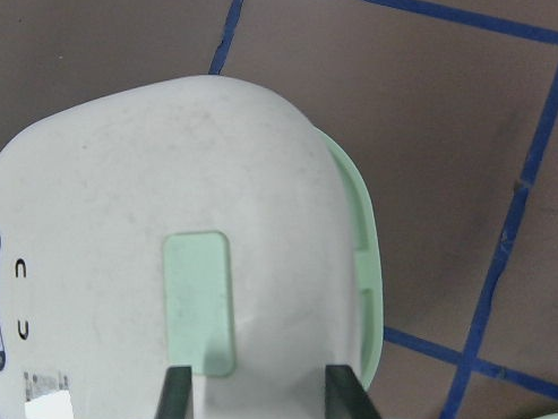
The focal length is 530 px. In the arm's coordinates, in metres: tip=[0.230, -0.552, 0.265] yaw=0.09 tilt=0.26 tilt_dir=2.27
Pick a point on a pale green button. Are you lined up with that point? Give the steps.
Pale green button: pixel (198, 291)
Going straight down, the gripper lands at: (260, 387)
Gap right in the picture ~ -0.020 m
Gap up in the picture ~ 0.031 m
Picture right, in the arm's axes = (cos(yaw), sin(yaw)) = (cos(0.09), sin(0.09)) = (0.996, 0.090)
Picture up, in the arm's axes = (-sin(yaw), cos(yaw)) = (-0.090, 0.996)
Move = gap right * picture right + gap up * picture up = -0.020 * (0.996, 0.090) + 0.031 * (-0.090, 0.996) = (-0.023, 0.029) m
New position = tip + move = (0.230, -0.552) + (-0.023, 0.029) = (0.207, -0.523) m
Length of the move = sqrt((-0.023)**2 + 0.029**2) = 0.037 m
Lined up (within 0.02 m)? 0.037 >= 0.02, so no
